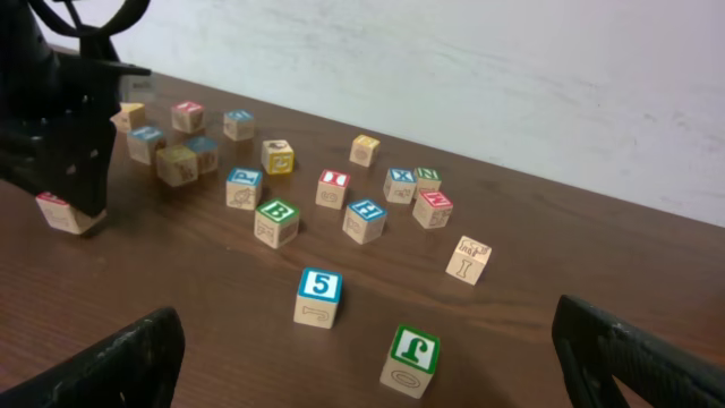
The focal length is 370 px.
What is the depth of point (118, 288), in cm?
27.3
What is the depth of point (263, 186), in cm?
42.0
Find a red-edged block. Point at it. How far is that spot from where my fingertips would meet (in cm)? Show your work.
Where the fingertips would meet: at (357, 337), depth ≈ 9.5 cm
Red-edged block: at (434, 207), depth ≈ 39.6 cm
Ahead = object depth - fingertip depth = 39.6 - 9.5 = 30.1 cm
Right of the fingertips ≈ 8.2 cm
Down from the fingertips ≈ -2.9 cm
Straight-line distance = √(ahead² + right² + down²) = √(30.1² + 8.2² + (-2.9)²) = 31.3 cm
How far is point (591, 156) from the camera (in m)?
0.554
